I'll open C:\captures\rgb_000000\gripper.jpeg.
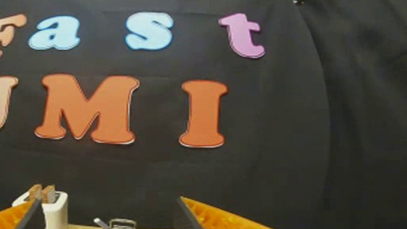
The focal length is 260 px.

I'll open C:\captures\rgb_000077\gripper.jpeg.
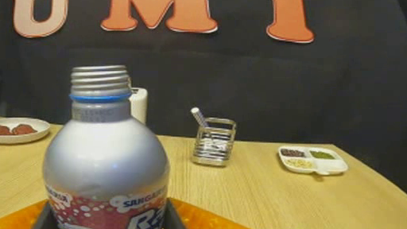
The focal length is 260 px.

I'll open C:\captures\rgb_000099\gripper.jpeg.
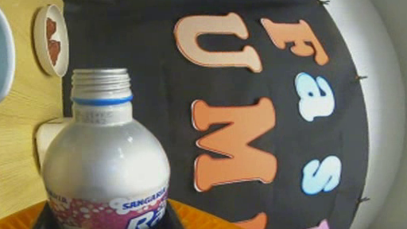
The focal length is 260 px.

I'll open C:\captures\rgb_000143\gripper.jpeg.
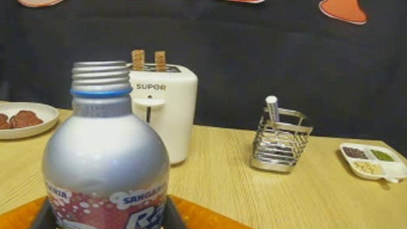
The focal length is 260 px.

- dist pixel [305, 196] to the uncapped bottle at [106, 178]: 37.3 centimetres
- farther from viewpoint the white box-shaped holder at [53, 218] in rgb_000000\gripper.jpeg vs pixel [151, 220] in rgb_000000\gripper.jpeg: pixel [151, 220] in rgb_000000\gripper.jpeg
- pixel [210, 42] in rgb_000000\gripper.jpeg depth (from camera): 104.3 centimetres
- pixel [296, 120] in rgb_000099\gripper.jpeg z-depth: 94.4 centimetres
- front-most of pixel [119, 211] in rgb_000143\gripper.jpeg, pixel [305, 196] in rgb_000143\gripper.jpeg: pixel [119, 211] in rgb_000143\gripper.jpeg
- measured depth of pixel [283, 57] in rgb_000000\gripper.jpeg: 111.6 centimetres
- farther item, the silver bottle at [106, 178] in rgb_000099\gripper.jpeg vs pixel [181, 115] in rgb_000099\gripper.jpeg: pixel [181, 115] in rgb_000099\gripper.jpeg
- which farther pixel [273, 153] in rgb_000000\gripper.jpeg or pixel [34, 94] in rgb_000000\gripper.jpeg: pixel [273, 153] in rgb_000000\gripper.jpeg
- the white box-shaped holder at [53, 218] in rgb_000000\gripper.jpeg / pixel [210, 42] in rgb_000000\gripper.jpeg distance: 91.4 centimetres
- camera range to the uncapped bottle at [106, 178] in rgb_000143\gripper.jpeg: 9.6 centimetres
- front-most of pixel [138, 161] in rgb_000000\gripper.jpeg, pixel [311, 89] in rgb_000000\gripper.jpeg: pixel [138, 161] in rgb_000000\gripper.jpeg
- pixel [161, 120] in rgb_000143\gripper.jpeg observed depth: 38.5 centimetres
